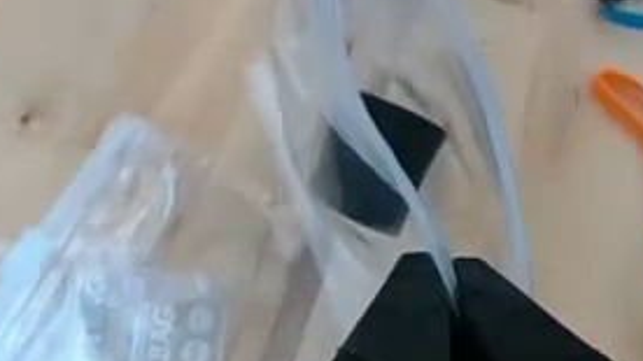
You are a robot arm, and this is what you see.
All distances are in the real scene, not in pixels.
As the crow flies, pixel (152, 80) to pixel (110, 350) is 86 millimeters.
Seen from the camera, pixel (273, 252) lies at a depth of 230 millimeters.
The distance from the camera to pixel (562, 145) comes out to 256 millimeters.
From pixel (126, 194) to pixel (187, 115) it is 32 millimeters.
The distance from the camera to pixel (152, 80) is 248 millimeters.
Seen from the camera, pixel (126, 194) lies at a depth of 232 millimeters.
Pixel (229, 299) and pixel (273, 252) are 19 millimeters apart.
